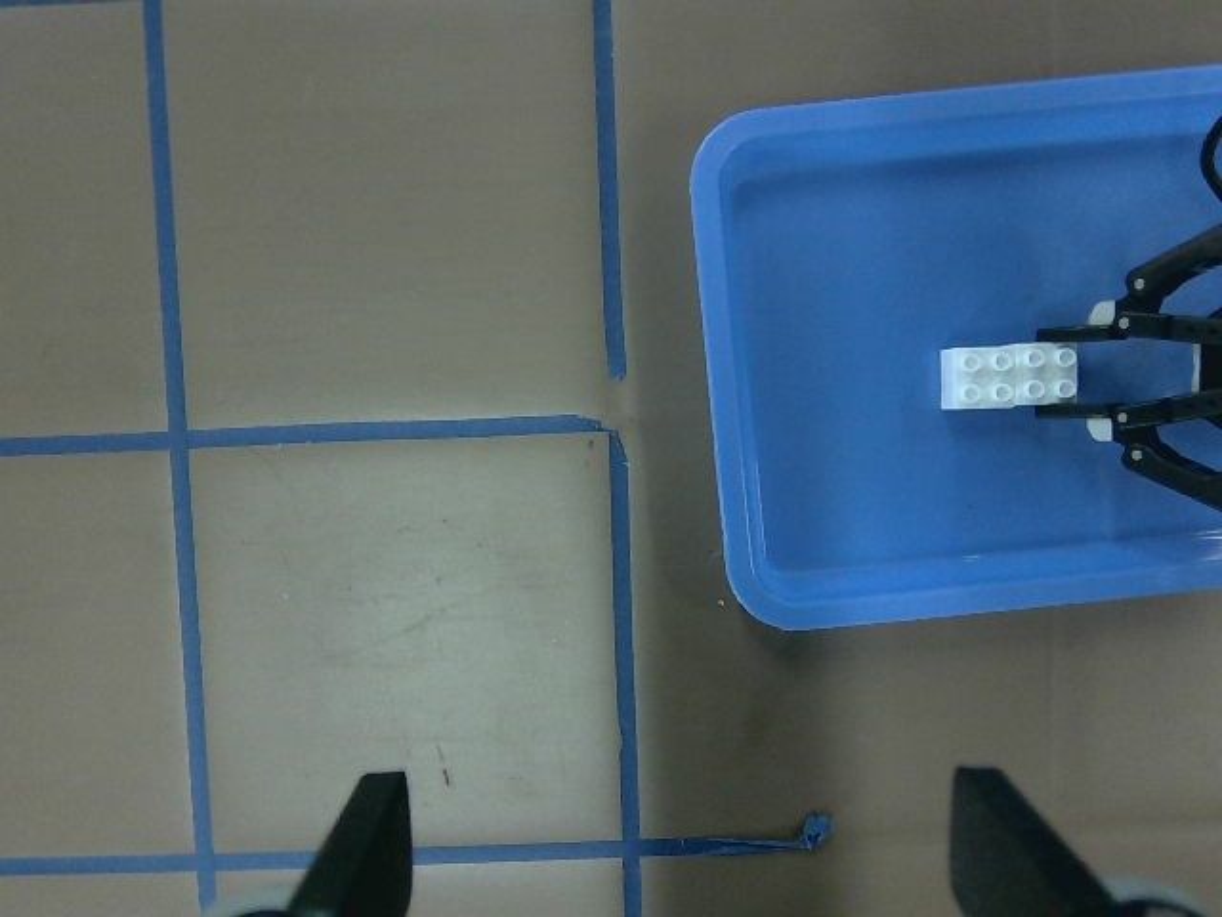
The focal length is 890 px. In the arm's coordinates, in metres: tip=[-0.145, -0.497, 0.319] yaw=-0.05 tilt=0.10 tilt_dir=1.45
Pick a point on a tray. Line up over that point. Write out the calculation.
Tray: at (875, 234)
Where the gripper would land: (640, 556)
Error right in the image: about 0.130 m
Error up in the image: about 0.173 m
Image right, in the arm's axes = (cos(yaw), sin(yaw)) = (cos(-0.05), sin(-0.05)) = (0.999, -0.050)
Image up, in the arm's axes = (-sin(yaw), cos(yaw)) = (0.050, 0.999)
Move = error right * image right + error up * image up = 0.130 * (0.999, -0.050) + 0.173 * (0.050, 0.999) = (0.139, 0.166) m
Target = tip + move = (-0.145, -0.497) + (0.139, 0.166) = (-0.006, -0.331) m
Length of the move = sqrt(0.139^2 + 0.166^2) = 0.217 m
Lined up already (within 0.02 m)? 0.217 >= 0.02, so no
